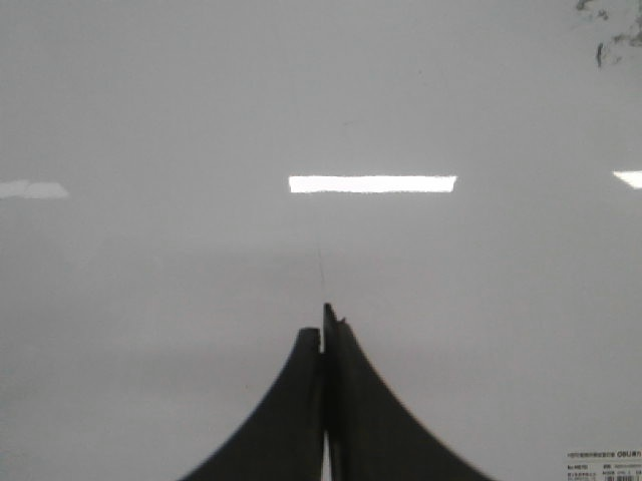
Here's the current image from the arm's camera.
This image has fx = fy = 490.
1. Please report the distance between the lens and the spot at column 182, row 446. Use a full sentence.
The depth of the spot at column 182, row 446 is 12.6in.
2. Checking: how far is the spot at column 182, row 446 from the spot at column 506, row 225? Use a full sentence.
The spot at column 506, row 225 lies at a distance from the spot at column 182, row 446 of about 9.9in.
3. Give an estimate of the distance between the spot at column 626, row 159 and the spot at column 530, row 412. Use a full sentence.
The spot at column 530, row 412 lies at a distance from the spot at column 626, row 159 of about 6.6in.
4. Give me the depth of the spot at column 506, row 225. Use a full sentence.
The z-distance from the camera to the spot at column 506, row 225 is 12.3in.
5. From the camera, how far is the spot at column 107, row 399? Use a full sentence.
Along the camera's viewing axis, the spot at column 107, row 399 is 12.8in out.
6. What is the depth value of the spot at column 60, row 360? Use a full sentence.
Judging by eye, the spot at column 60, row 360 is 12.9in from the camera.
